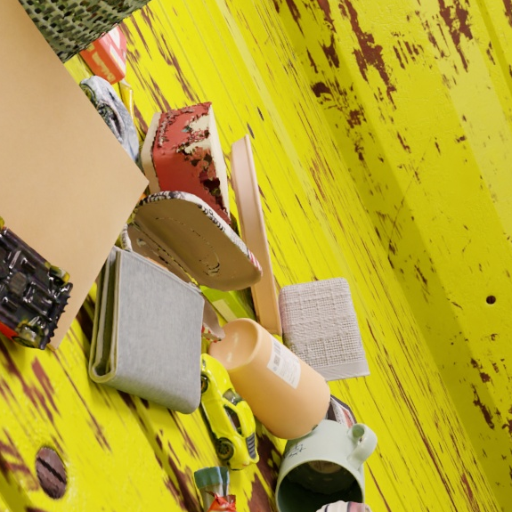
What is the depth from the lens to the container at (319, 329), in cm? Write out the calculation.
Opposite edges: (310, 282), (332, 380)
Physical size across the view: about 11.8 cm
Size in the image = sqrt((332 - 310)^2 + (380 - 282)^2) = 100 px
Focal length: about 820 px
Depth = focal length * physical size / size in the image = 820 * 11.8 / 100 = 96.8 cm
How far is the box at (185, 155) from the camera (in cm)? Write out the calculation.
Opposite edges: (201, 102), (230, 225)
Physical size across the view: about 12.0 cm
Size in the image = sqrt((230 - 201)^2 + (225 - 102)^2) = 126 px
Depth = focal length * physical size / size in the image = 820 * 12.0 / 126 = 78.1 cm
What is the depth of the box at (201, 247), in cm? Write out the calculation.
Opposite edges: (134, 210), (260, 280)
Physical size across the view: about 12.4 cm
Size in the image = sqrt((260 - 134)^2 + (280 - 210)^2) = 144 px
Depth = focal length * physical size / size in the image = 820 * 12.4 / 144 = 70.6 cm
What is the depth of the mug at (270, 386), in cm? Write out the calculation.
Opposite edges: (223, 326), (320, 422)
Physical size across the view: about 13.1 cm
Size in the image = sqrt((320 - 223)^2 + (422 - 326)^2) = 136 px
Depth = focal length * physical size / size in the image = 820 * 13.1 / 136 = 79.0 cm
